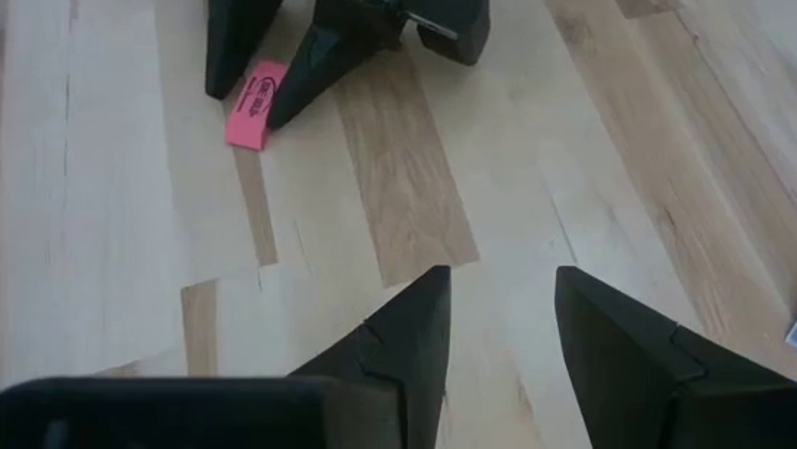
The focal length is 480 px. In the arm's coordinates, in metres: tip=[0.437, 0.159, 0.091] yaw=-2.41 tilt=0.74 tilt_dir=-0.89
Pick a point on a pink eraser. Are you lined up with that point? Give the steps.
Pink eraser: at (247, 131)
Where the gripper would land, going straight down: (473, 333)
Error right in the image ≈ -0.114 m
Error up in the image ≈ 0.098 m
Image right, in the arm's axes = (cos(yaw), sin(yaw)) = (cos(-2.41), sin(-2.41)) = (-0.744, -0.668)
Image up, in the arm's axes = (-sin(yaw), cos(yaw)) = (0.668, -0.744)
Move = error right × image right + error up × image up = -0.114 × (-0.744, -0.668) + 0.098 × (0.668, -0.744) = (0.150, 0.003) m
Goal = tip + move = (0.437, 0.159) + (0.150, 0.003) = (0.587, 0.162) m
Distance to move = √(0.150² + 0.003²) = 0.150 m
Lined up (within 0.02 m)? 0.150 ≥ 0.02, so no
